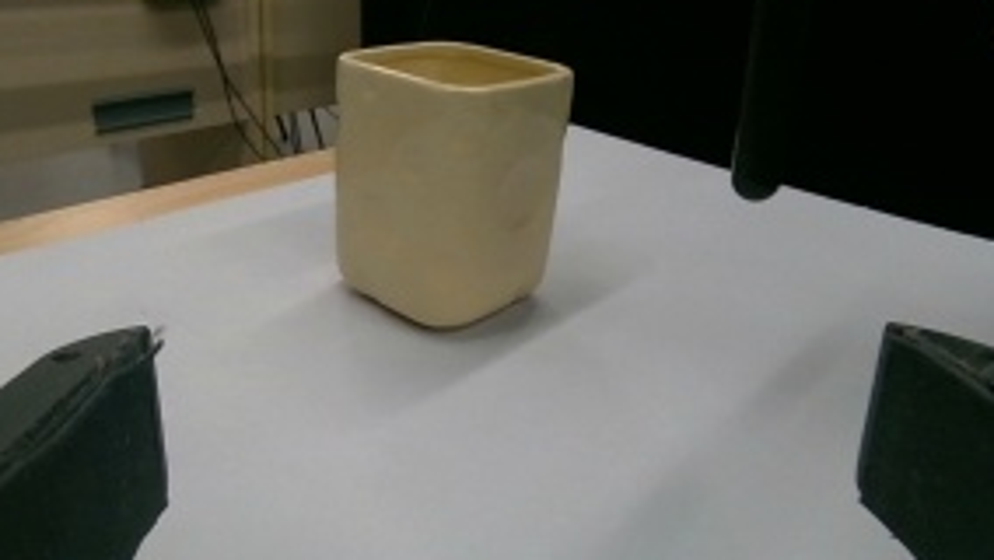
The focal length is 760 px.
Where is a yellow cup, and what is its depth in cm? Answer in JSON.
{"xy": [449, 183], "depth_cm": 30.3}
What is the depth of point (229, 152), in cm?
173.4
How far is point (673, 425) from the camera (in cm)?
29.4
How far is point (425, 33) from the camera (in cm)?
139.6
